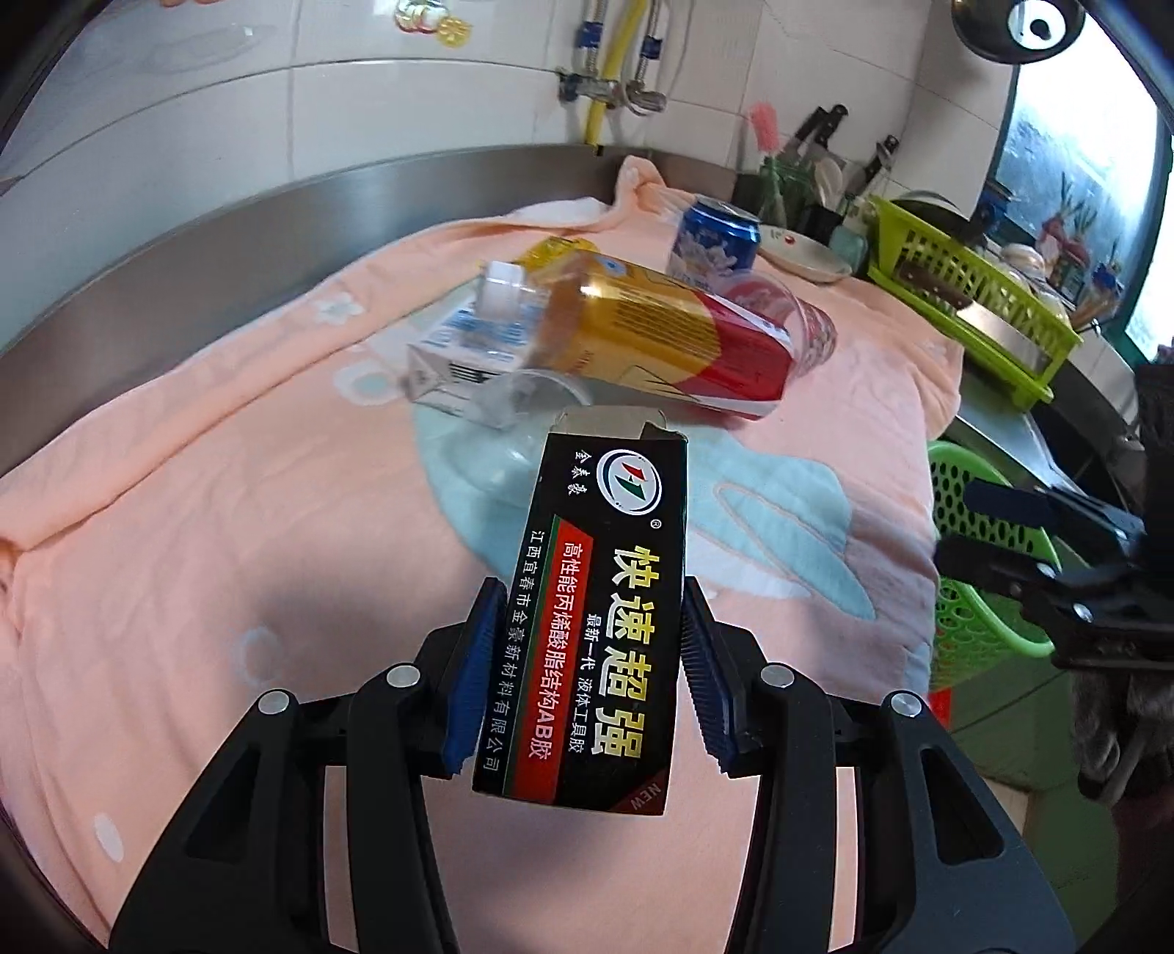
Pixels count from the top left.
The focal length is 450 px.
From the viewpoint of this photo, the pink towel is 0.161 metres away.
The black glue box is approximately 0.042 metres in width.
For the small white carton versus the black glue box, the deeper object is the small white carton.
